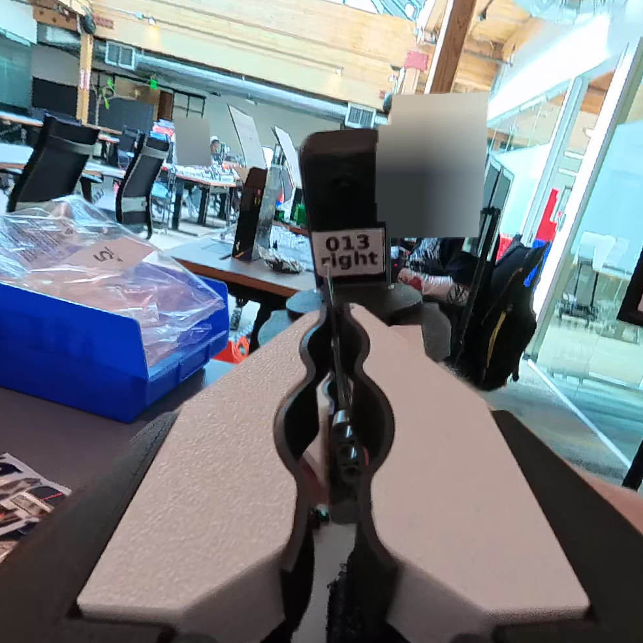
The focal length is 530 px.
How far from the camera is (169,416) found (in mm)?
94

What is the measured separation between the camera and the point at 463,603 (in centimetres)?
6.0

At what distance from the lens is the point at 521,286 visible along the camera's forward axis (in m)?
2.092

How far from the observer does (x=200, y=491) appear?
7.7 centimetres

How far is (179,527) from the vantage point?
7.2 centimetres

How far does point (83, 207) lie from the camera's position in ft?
2.055

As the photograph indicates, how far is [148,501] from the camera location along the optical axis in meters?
0.076

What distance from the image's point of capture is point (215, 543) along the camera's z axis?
0.227ft
